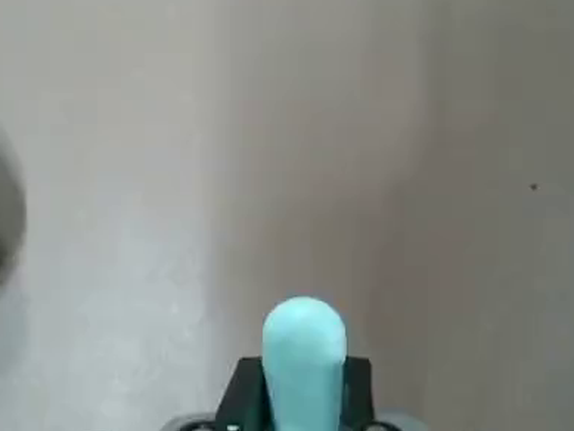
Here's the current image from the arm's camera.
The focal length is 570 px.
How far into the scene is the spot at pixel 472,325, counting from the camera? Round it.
approx. 32 centimeters

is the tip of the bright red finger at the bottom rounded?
yes, but it's light turquoise, not red

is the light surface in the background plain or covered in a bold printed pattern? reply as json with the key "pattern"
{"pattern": "plain"}

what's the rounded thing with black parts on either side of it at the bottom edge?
it looks like the gripper's own finger, with a smooth rounded tip.

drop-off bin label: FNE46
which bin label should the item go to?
it should go to the bin labelled FNE46.

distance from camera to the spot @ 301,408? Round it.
approx. 15 centimeters

